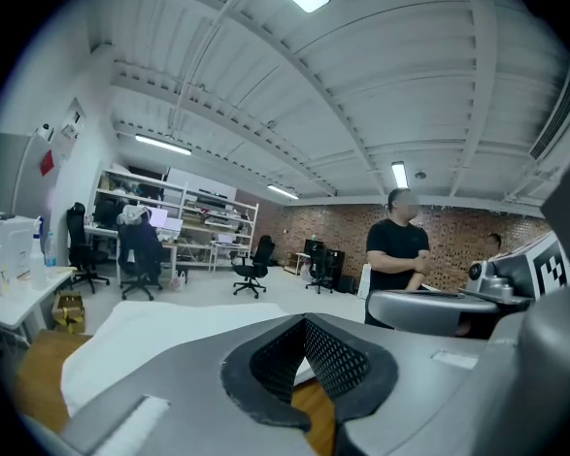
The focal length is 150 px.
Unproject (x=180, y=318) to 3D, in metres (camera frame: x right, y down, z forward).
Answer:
(-0.328, 0.271, 0.352)

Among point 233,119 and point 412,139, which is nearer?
point 412,139

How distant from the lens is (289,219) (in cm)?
546.7

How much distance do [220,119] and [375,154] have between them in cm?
263.6

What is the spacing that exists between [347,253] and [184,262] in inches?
158.86

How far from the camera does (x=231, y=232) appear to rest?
146.28 inches

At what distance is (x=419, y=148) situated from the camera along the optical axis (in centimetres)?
159.8

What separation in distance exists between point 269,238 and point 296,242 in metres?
2.352

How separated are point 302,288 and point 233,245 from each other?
193.8 cm

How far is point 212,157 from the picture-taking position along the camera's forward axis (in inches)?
129.57

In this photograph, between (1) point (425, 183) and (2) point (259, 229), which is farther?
(2) point (259, 229)

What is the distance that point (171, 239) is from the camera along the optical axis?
6.938 ft

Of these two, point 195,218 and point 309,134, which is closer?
point 309,134

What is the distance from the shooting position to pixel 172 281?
6.317 feet

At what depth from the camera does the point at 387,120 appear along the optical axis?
141.5 cm

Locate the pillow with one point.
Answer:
(149,337)

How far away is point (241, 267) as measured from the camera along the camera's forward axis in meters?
2.613

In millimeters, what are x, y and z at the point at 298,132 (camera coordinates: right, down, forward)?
(199, -1576, 2174)
